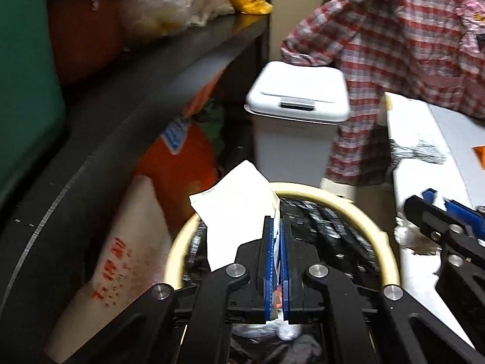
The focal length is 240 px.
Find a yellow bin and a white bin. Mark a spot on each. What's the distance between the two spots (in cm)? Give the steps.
Yellow bin: pixel (297, 192), depth ≈ 34.7 cm
White bin: pixel (297, 106), depth ≈ 41.6 cm
Gap in the image plane ≈ 14.3 cm
Depth gap = 41.6 − 34.7 = 6.9 cm
Total distance = √(gap in the image plane² + depth gap²) = √(14.3² + 6.9²) = 15.9 cm
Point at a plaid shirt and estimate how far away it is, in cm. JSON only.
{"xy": [415, 19], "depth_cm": 44.0}
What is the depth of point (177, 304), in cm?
6.5
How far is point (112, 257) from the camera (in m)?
0.20
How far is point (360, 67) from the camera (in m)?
0.56
